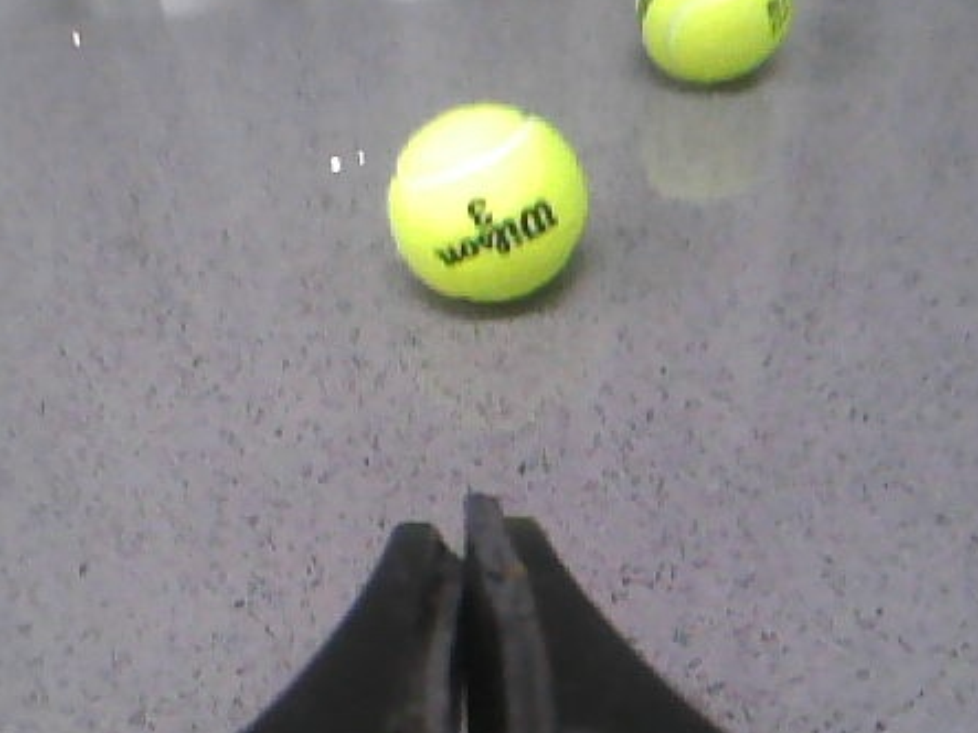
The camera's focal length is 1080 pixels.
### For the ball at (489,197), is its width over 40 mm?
yes

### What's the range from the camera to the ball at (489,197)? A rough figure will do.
Maybe 34 cm.

